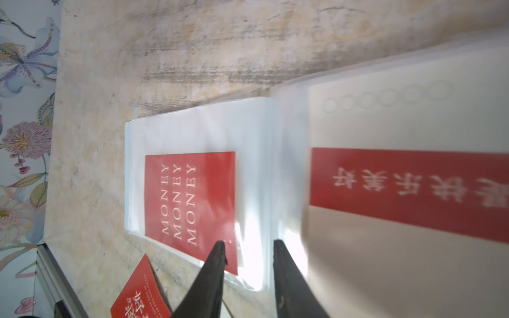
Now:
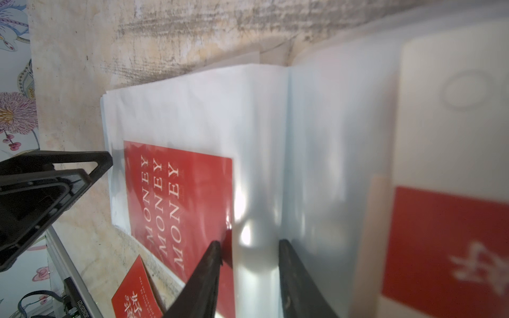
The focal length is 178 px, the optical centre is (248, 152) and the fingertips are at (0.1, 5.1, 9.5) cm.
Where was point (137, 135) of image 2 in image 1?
[160, 149]
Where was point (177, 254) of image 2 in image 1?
[190, 234]
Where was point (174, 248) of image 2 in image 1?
[188, 230]
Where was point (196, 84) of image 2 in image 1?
[214, 110]
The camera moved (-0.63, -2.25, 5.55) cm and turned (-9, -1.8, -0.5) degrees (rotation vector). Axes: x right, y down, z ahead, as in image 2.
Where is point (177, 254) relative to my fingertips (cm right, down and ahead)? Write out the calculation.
In image 1: (190, 234)
Lens distortion: small
With the camera's turn undone = (190, 234) rotated by (9, 1.8, 0.5) degrees = (199, 201)
Shift in y = 201 - 254 = -53 px
Pixels from centre = 201 - 152 = 49 px
Depth = (focal length × move down - pixels from centre × move ahead) / shift = (178 × (-2.25) - 49 × 5.55) / (-53) = (-400.5 - 271.95) / (-53) = -672.45 / (-53) = 12.7 cm
Right of the camera ≈ -5.1 cm
Down from the camera ≈ 6.8 cm
From the fingertips = (right, down, depth) - fingertips = (-5.1, 6.8, 12.7) - (0.1, 5.1, 9.5) = (-5.2, 1.7, 3.2) cm
Is that point where the fingertips would close? no
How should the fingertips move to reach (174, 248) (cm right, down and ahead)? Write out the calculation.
In image 1: (188, 230)
Lens distortion: small
With the camera's turn undone = (188, 230) rotated by (9, 1.8, 0.5) degrees = (197, 198)
Shift in y = 198 - 248 = -50 px
Pixels from centre = 198 - 152 = 46 px
Depth = (focal length × move down - pixels from centre × move ahead) / shift = (178 × (-2.25) - 46 × 5.55) / (-50) = (-400.5 - 255.3) / (-50) = -655.8 / (-50) = 13.1 cm
Right of the camera ≈ -5.5 cm
Down from the camera ≈ 6.6 cm
From the fingertips = (right, down, depth) - fingertips = (-5.5, 6.6, 13.1) - (0.1, 5.1, 9.5) = (-5.6, 1.5, 3.6) cm
Is that point where the fingertips would close? no
